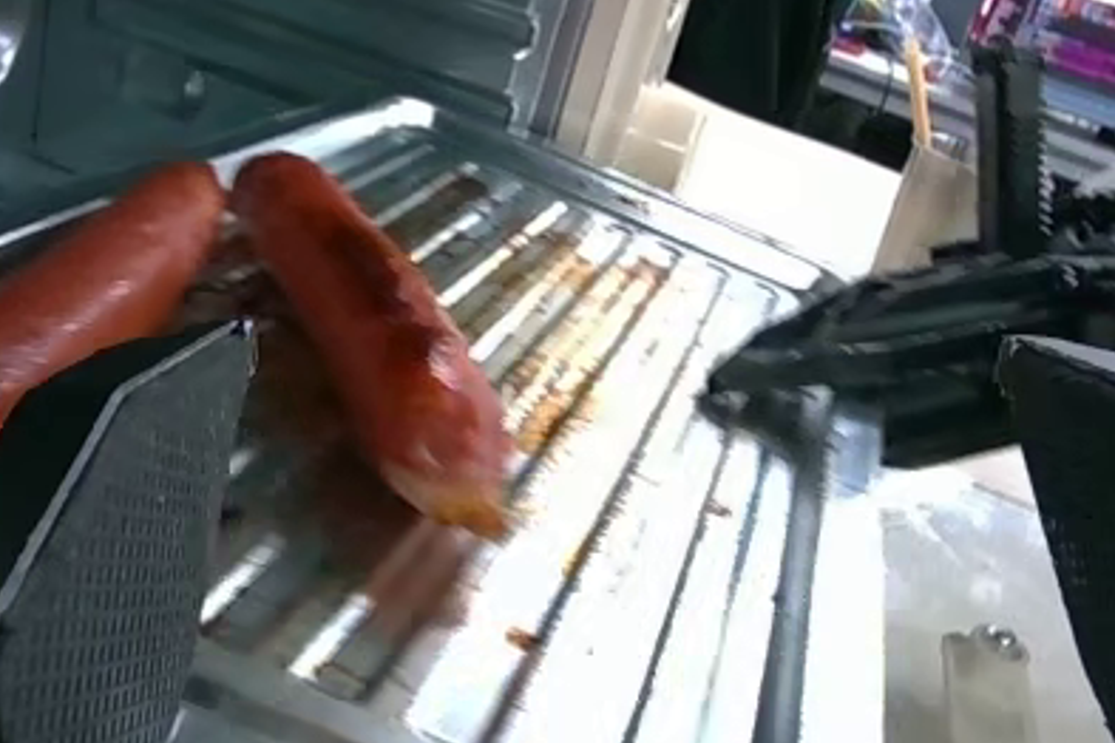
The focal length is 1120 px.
### Is the silvery ribbed sausage tray nearer to the camera than the red sausage seen at (424, 412), or the other way round?
Options: the silvery ribbed sausage tray | the red sausage
the silvery ribbed sausage tray

### So how far is the red sausage seen at (424, 412) from the silvery ribbed sausage tray seen at (600, 724)?
Options: 6 centimeters | 21 centimeters | 11 centimeters
6 centimeters

### More than 5 centimeters wide: is that true of the red sausage seen at (424, 412)?
Options: No | Yes
No

